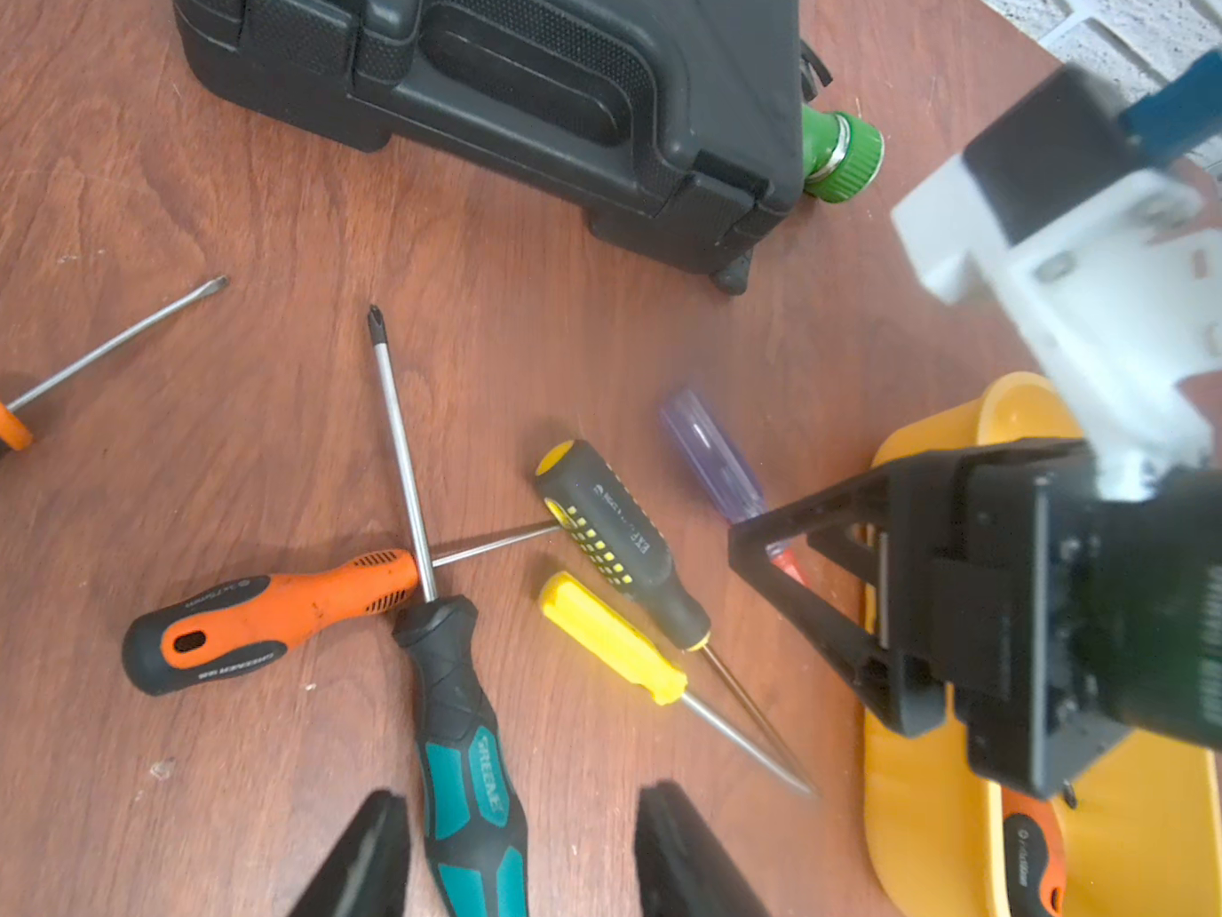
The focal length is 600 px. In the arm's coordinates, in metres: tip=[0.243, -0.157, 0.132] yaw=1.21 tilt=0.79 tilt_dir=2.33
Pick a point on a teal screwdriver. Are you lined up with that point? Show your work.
Teal screwdriver: pixel (459, 710)
Spot straight below the gripper: (384, 702)
Gap right in the image ~ 0.019 m
Gap up in the image ~ 0.000 m
Image right, in the arm's axes = (cos(yaw), sin(yaw)) = (cos(1.21), sin(1.21)) = (0.353, 0.936)
Image up, in the arm's axes = (-sin(yaw), cos(yaw)) = (-0.936, 0.353)
Move = gap right * image right + gap up * image up = 0.019 * (0.353, 0.936) + 0.000 * (-0.936, 0.353) = (0.007, 0.018) m
Target = tip + move = (0.243, -0.157) + (0.007, 0.018) = (0.250, -0.139) m
Distance to move = sqrt(0.007**2 + 0.018**2) = 0.019 m
Lined up (within 0.02 m)? 0.019 < 0.02, so yes
